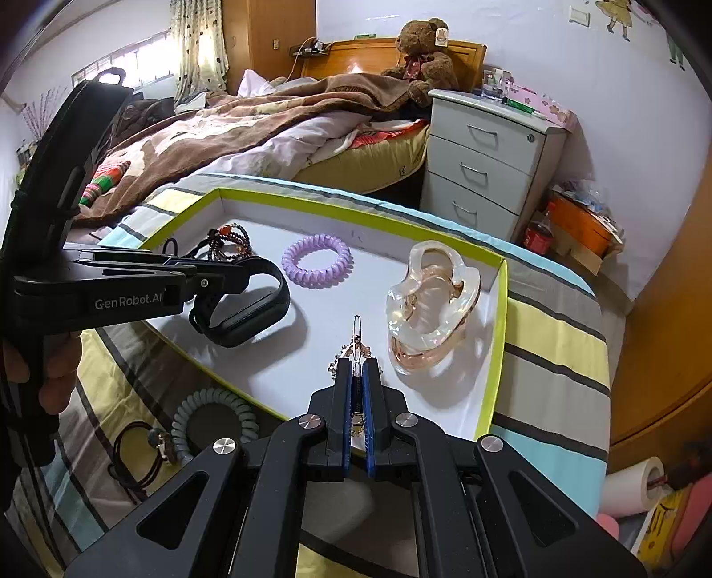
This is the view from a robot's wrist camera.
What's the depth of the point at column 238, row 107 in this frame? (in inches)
Close to 42.1 in.
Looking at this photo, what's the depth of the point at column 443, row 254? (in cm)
Looks like 17.4 cm.
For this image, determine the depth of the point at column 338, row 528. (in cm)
Maybe 9.7 cm.
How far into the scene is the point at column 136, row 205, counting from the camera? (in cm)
I'd estimate 43.8 cm.
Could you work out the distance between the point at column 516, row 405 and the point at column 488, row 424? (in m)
About 0.056 m.
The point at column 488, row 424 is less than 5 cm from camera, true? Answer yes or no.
no
